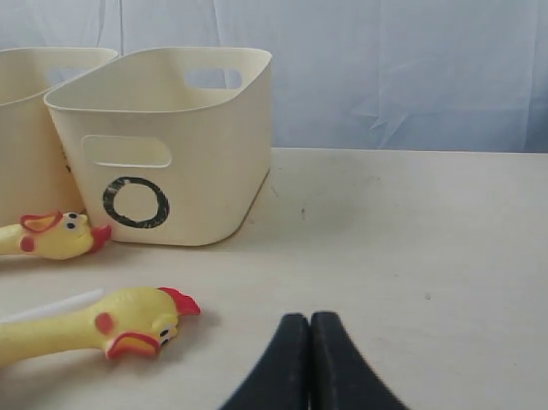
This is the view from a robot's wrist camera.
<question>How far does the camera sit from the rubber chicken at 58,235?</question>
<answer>0.448 m.</answer>
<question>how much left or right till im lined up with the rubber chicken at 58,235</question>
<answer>0.224 m to the left.</answer>
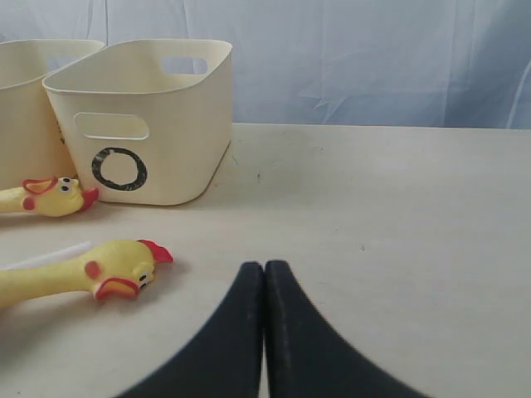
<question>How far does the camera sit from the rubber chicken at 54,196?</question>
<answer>0.447 m.</answer>
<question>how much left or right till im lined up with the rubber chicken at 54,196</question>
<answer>0.224 m to the left.</answer>
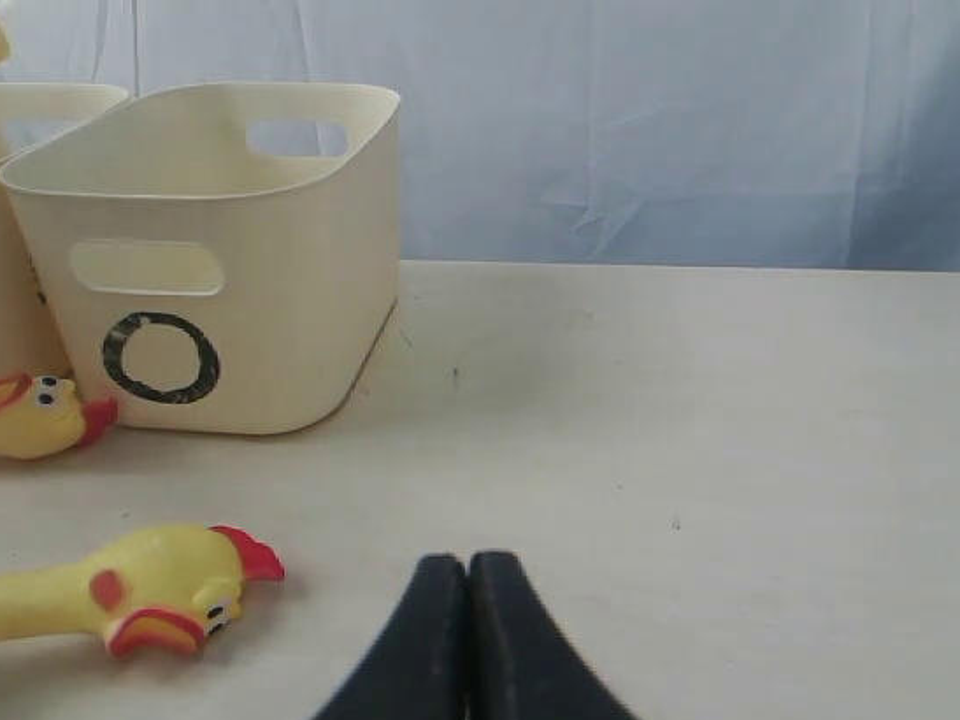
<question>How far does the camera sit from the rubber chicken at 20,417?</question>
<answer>0.447 m.</answer>
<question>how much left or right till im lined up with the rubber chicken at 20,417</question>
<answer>0.225 m to the left.</answer>
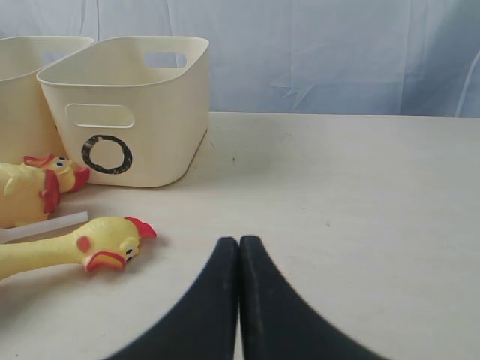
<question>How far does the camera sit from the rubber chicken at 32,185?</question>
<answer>0.413 m.</answer>
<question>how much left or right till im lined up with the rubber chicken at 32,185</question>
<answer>0.225 m to the left.</answer>
